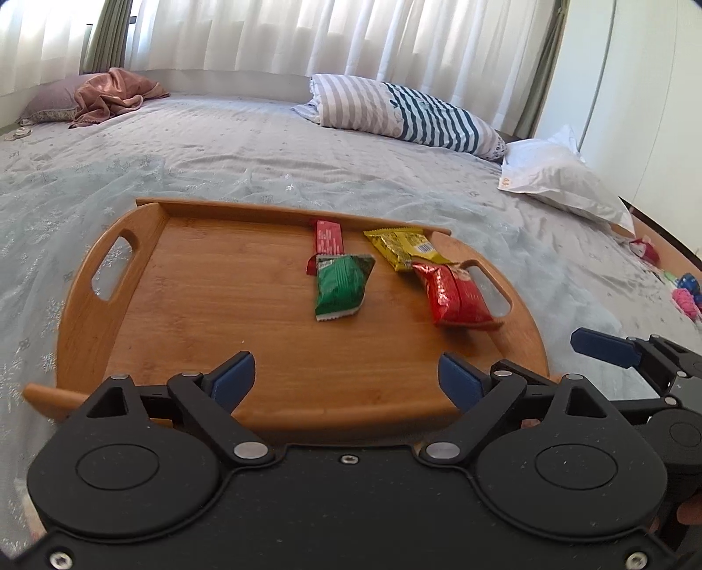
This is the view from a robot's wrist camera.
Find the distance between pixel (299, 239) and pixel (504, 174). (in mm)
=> Straight line: 1038 mm.
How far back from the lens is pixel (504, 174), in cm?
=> I'd estimate 108.1 cm.
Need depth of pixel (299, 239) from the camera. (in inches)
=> I'd estimate 13.0 in.
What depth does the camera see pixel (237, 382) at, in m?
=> Looks like 0.118 m.
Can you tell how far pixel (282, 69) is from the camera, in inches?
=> It's roughly 52.7 in from the lens.
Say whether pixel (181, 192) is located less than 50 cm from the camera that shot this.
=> Yes.
